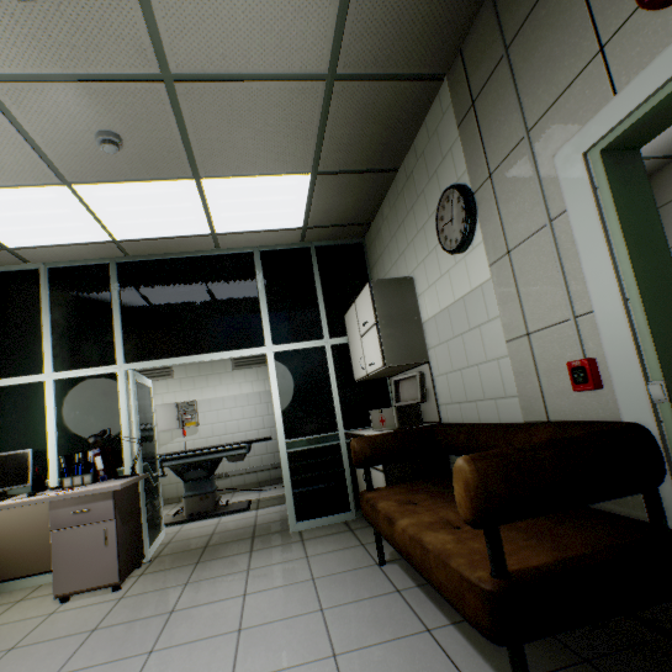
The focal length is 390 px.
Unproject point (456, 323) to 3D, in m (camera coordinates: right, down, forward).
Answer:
(0.91, -0.09, 2.98)

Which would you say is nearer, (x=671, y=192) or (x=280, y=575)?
(x=280, y=575)

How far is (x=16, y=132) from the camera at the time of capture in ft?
8.63

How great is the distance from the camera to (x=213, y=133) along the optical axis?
9.60 feet

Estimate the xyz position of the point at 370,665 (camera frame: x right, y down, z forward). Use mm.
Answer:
(161, 1542, 1774)

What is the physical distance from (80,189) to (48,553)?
133 inches

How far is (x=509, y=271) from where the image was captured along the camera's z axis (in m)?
2.31

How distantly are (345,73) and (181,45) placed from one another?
0.98m

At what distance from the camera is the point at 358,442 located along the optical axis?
308cm

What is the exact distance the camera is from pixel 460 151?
269 cm

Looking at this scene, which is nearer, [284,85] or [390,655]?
[390,655]

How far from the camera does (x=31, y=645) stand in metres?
2.47

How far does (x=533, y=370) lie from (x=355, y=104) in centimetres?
217

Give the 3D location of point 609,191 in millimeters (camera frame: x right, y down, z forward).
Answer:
(1113, -582, 1643)

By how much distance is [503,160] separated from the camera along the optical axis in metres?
2.27

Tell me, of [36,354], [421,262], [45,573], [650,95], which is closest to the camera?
[650,95]

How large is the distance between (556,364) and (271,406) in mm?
6527

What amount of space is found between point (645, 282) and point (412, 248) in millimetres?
2210

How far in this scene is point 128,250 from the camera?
4.41m

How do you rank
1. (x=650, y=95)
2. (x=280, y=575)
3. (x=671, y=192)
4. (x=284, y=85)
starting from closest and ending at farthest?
1. (x=650, y=95)
2. (x=284, y=85)
3. (x=280, y=575)
4. (x=671, y=192)

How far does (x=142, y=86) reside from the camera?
2.46 m

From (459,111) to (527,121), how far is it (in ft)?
2.37

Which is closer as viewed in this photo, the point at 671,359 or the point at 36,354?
the point at 671,359
